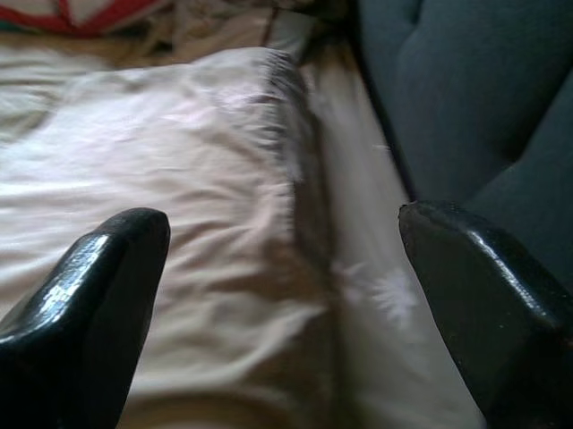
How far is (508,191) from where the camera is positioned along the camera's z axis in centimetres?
24.8

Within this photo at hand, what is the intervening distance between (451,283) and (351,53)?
805 millimetres

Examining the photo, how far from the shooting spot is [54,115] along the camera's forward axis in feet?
1.691

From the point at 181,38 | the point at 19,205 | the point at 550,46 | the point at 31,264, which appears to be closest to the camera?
the point at 550,46

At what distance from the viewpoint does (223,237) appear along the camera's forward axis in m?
0.292

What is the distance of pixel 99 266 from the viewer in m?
0.065

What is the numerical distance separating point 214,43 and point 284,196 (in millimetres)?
573

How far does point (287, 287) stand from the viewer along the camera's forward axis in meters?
0.269

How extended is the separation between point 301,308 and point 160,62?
2.373ft

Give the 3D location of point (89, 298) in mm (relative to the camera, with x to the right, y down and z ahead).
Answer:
(-32, 15, 60)

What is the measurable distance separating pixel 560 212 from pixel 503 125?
8.2 cm

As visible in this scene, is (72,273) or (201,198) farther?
(201,198)

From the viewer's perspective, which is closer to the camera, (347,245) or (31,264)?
(31,264)

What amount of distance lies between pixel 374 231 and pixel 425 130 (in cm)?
14.4

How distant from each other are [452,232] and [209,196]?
0.900ft

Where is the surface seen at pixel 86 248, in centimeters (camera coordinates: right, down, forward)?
(-3.8, 0.7, 6.9)

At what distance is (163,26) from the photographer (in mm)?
785

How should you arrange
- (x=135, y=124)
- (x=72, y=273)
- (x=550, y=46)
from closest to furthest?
1. (x=72, y=273)
2. (x=550, y=46)
3. (x=135, y=124)

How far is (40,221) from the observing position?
0.342 metres

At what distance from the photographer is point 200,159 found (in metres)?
0.371

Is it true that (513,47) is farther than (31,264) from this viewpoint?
No

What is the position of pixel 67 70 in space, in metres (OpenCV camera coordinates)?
(-0.487, -0.317, 0.805)

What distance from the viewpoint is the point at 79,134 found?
458mm
